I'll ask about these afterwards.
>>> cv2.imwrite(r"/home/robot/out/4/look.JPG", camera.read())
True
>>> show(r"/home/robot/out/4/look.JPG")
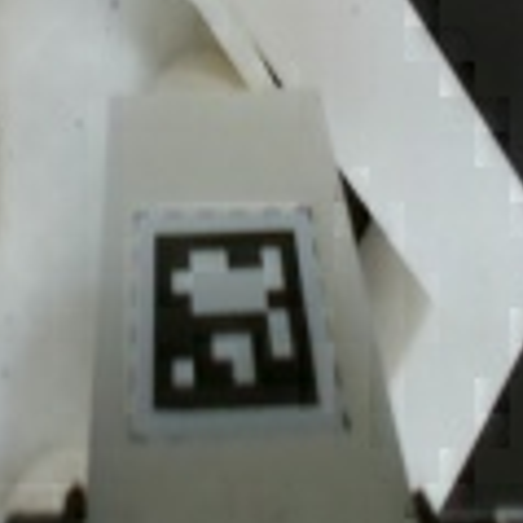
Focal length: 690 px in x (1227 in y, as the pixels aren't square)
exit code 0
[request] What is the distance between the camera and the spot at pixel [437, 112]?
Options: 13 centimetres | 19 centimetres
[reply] 13 centimetres
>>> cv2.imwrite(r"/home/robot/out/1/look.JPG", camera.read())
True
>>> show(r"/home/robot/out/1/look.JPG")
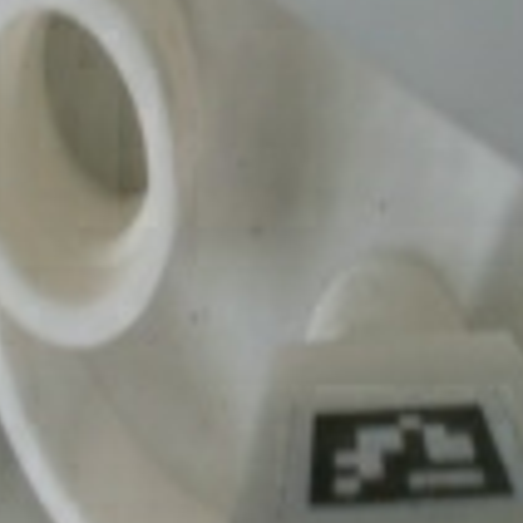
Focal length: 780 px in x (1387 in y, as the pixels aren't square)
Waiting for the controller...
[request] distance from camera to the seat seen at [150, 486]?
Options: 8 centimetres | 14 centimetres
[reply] 14 centimetres
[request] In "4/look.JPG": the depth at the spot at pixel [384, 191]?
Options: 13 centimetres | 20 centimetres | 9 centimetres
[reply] 13 centimetres
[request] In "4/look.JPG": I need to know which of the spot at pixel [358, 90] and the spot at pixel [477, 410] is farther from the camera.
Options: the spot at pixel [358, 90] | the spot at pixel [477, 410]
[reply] the spot at pixel [477, 410]
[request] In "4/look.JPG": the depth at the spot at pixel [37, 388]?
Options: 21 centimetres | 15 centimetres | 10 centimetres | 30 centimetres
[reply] 15 centimetres
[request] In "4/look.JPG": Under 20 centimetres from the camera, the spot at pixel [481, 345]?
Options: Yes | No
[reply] Yes
